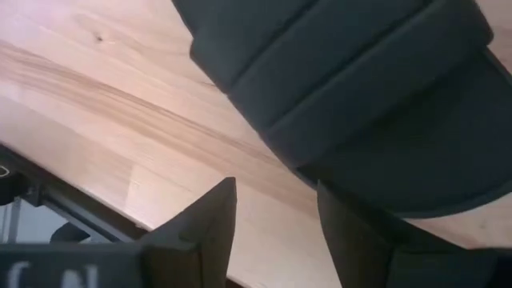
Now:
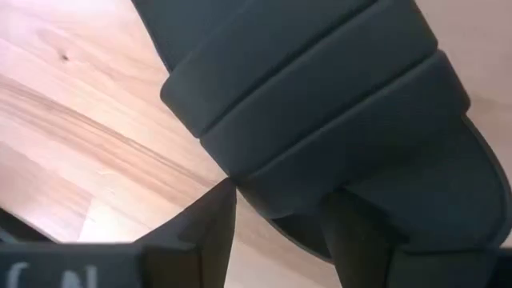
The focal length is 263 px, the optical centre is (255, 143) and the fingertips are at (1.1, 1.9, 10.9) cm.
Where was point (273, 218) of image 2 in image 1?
[296, 166]
